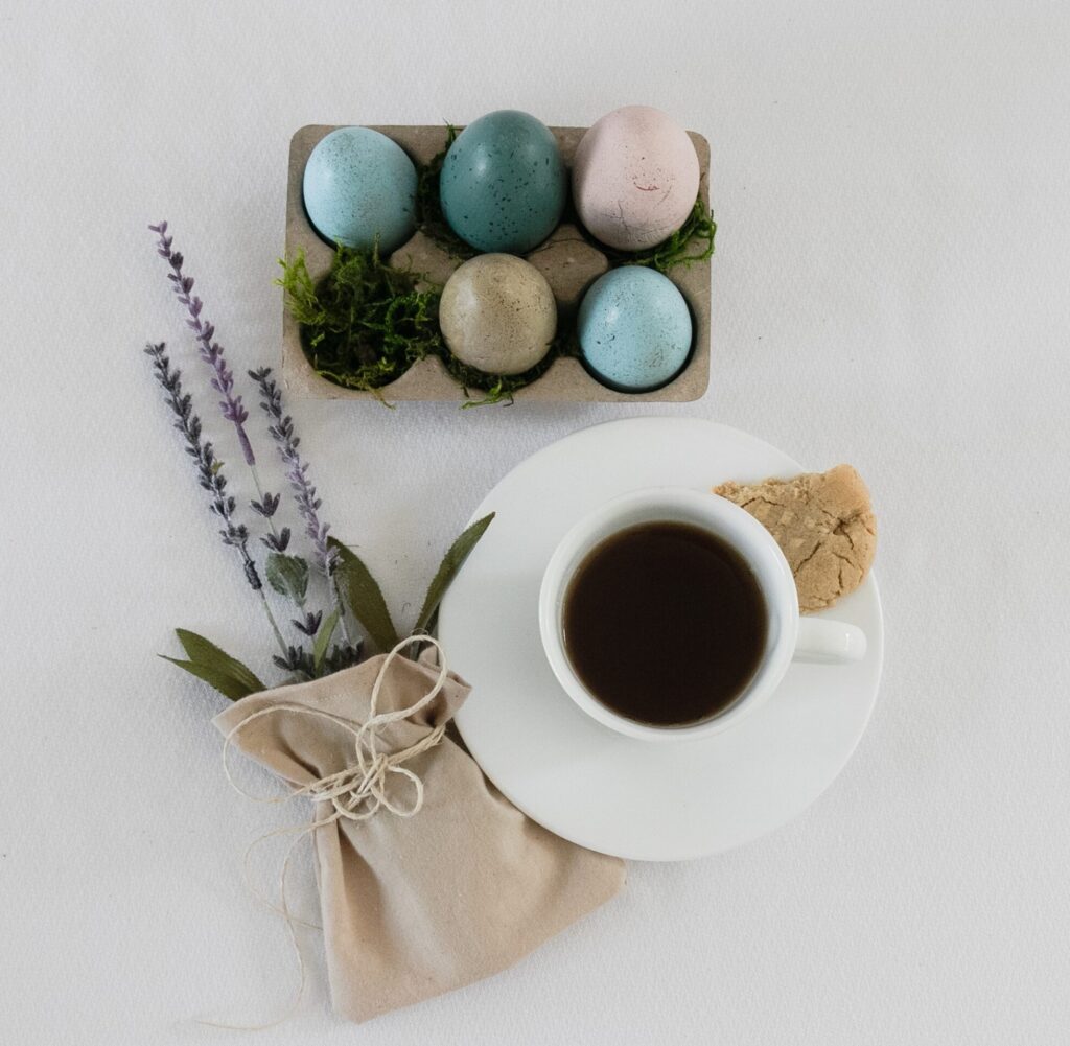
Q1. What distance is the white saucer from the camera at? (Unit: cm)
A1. 58.1 centimetres.

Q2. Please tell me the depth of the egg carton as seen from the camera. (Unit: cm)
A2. 60.4 centimetres.

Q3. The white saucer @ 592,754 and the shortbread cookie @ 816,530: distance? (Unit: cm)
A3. 11.1 centimetres.

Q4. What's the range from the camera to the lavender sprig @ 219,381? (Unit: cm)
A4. 61.5 centimetres.

